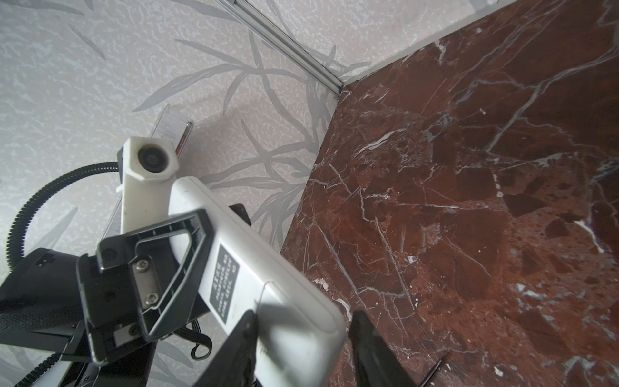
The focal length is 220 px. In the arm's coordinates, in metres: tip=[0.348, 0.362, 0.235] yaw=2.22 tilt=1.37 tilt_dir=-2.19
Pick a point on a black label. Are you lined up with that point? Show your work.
Black label: pixel (224, 284)
Going straight down, the gripper lands at: (298, 319)
Error right in the image ≈ -0.025 m
Error up in the image ≈ 0.017 m
Image right, in the arm's axes = (cos(yaw), sin(yaw)) = (cos(2.22), sin(2.22)) = (-0.605, 0.797)
Image up, in the arm's axes = (-sin(yaw), cos(yaw)) = (-0.797, -0.605)
Move = error right × image right + error up × image up = -0.025 × (-0.605, 0.797) + 0.017 × (-0.797, -0.605) = (0.002, -0.030) m
Target = tip + move = (0.348, 0.362) + (0.002, -0.030) = (0.350, 0.332) m
Distance to move = √(0.002² + (-0.030)²) = 0.030 m
Lined up (within 0.02 m)? 0.030 ≥ 0.02, so no
